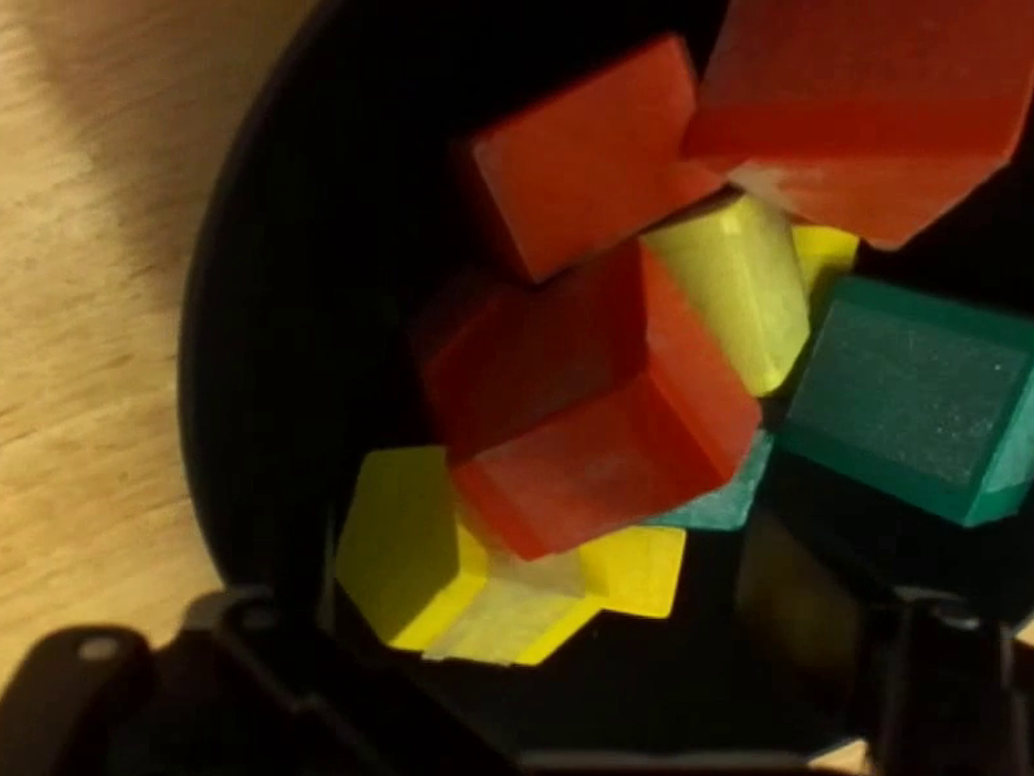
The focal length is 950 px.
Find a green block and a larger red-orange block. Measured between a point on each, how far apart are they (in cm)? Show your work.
Green block: at (924, 392), depth ~ 17.5 cm
Larger red-orange block: at (869, 113), depth ~ 13.7 cm
Difference across the image ~ 4.8 cm
Depth difference = 17.5 - 13.7 = 3.8 cm
Total distance = sqrt(difference across the image**2 + depth difference**2) = sqrt(4.8**2 + 3.8**2) = 6.1 cm
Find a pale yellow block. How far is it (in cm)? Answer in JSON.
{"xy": [742, 295], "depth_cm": 16.3}
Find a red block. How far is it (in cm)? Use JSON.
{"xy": [585, 424], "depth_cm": 14.4}
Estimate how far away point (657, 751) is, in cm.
19.7
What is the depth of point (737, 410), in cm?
15.2
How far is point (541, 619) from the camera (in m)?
0.180
